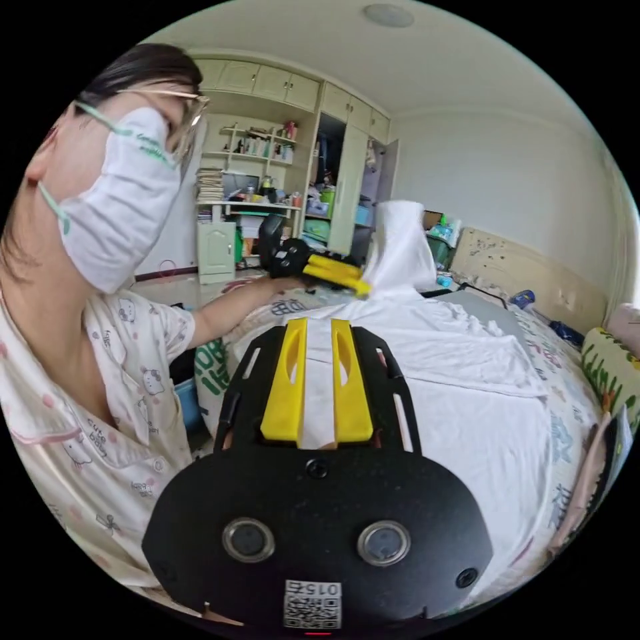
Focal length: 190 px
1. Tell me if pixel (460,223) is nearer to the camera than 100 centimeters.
no
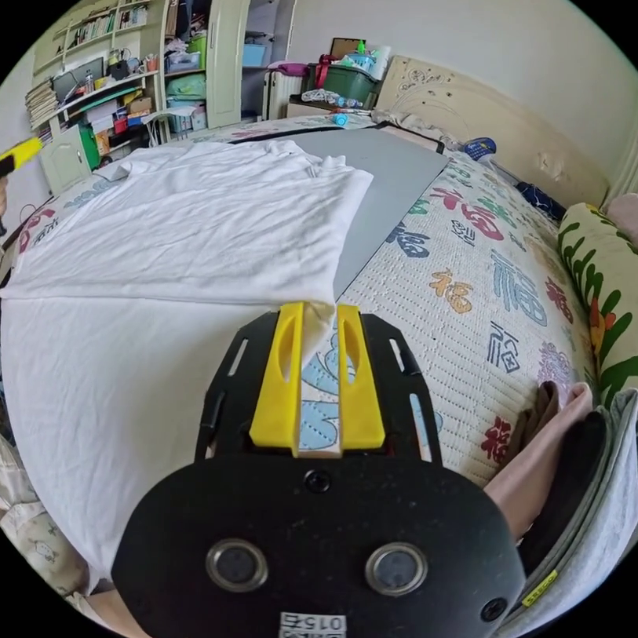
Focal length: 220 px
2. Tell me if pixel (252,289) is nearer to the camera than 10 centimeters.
no
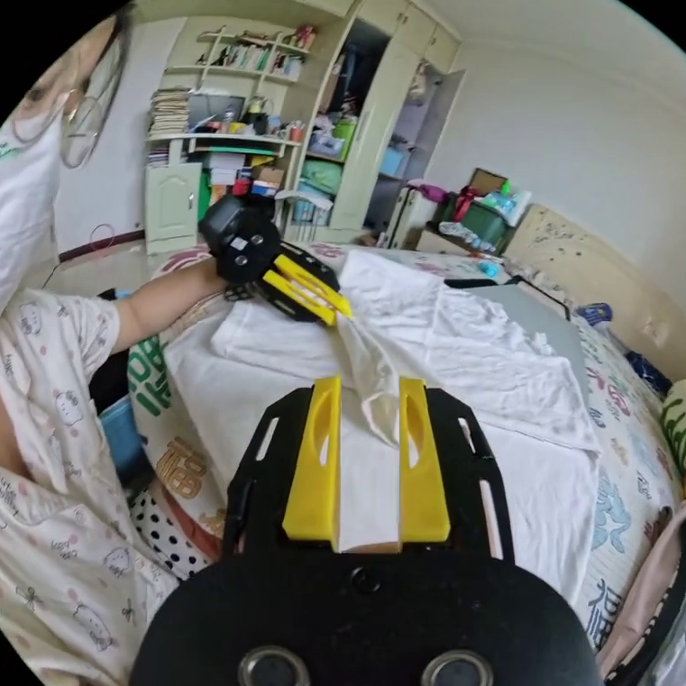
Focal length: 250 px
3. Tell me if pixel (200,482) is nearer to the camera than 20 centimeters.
no
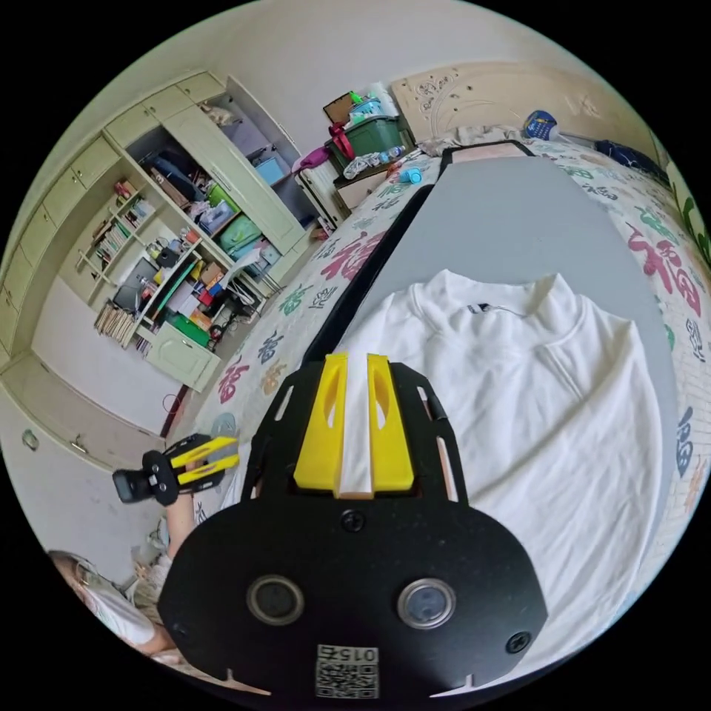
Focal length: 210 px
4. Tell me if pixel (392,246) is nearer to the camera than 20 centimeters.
no
